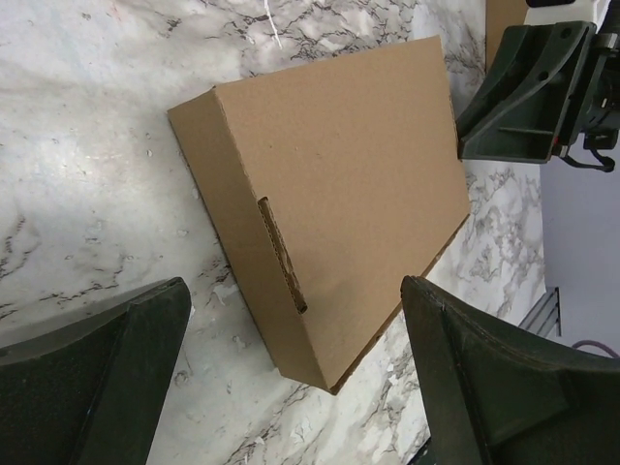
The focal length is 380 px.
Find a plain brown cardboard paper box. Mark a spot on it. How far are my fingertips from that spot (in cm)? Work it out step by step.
Where the fingertips would meet: at (295, 284), depth ≈ 14.9 cm
Plain brown cardboard paper box: at (341, 144), depth ≈ 17.4 cm
Forward = object depth − fingertip depth = 17.4 − 14.9 = 2.5 cm
Right of the fingertips ≈ 2.0 cm
Down from the fingertips ≈ -6.1 cm
Total distance = √(forward² + right² + down²) = √(2.5² + 2.0² + (-6.1)²) = 6.9 cm
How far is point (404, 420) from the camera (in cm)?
28.5
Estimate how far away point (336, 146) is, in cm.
17.2
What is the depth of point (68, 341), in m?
0.083
